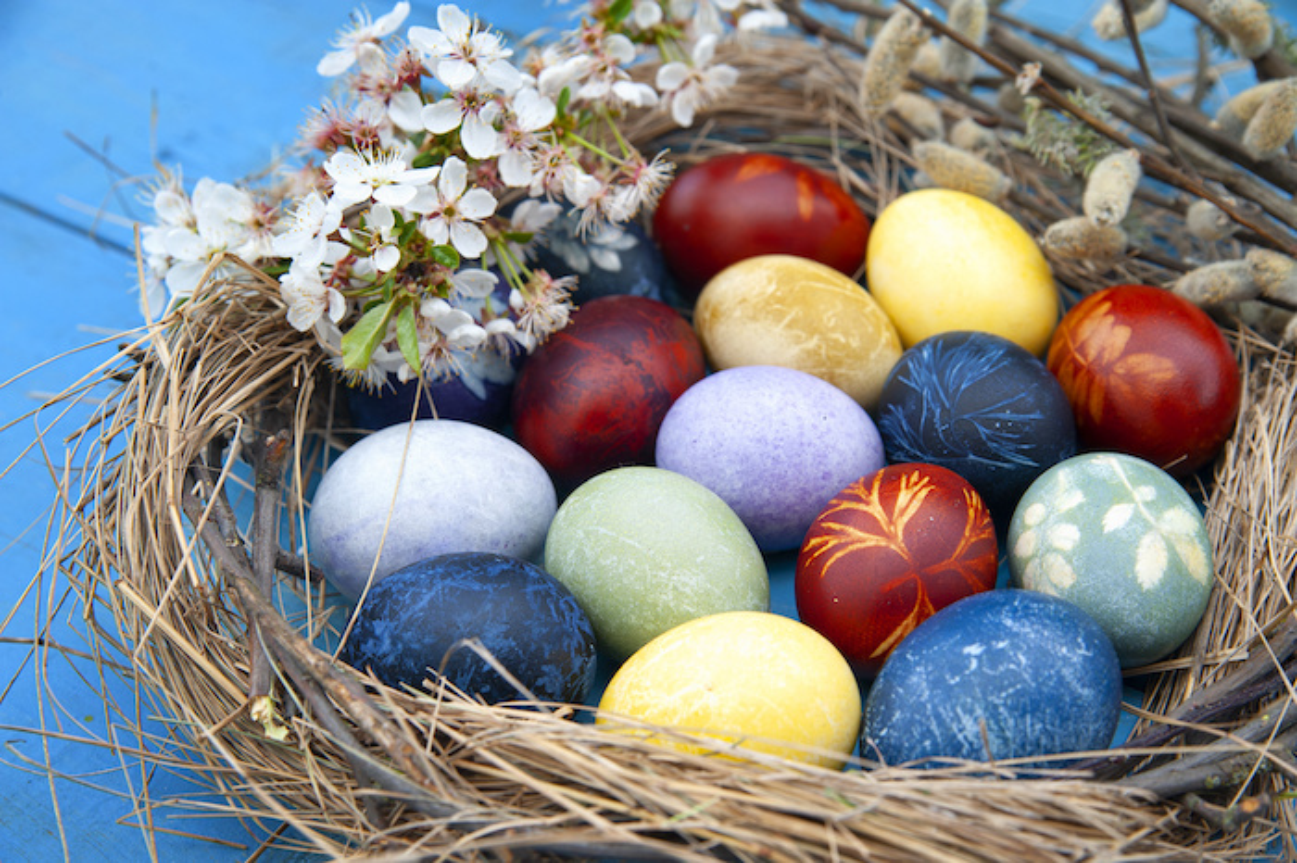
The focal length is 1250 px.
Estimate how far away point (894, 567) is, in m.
0.276
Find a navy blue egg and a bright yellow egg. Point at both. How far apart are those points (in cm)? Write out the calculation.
Navy blue egg: at (995, 684), depth ≈ 24.6 cm
Bright yellow egg: at (743, 686), depth ≈ 25.2 cm
Difference across the image ≈ 4.9 cm
Depth difference = 25.2 − 24.6 = 0.6 cm
Total distance = √(difference across the image² + depth difference²) = √(4.9² + 0.6²) = 4.9 cm
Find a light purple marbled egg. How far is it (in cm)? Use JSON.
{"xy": [428, 500], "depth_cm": 29.4}
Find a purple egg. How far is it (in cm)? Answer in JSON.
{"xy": [769, 447], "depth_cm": 31.0}
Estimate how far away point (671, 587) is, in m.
0.281
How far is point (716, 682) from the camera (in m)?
0.252
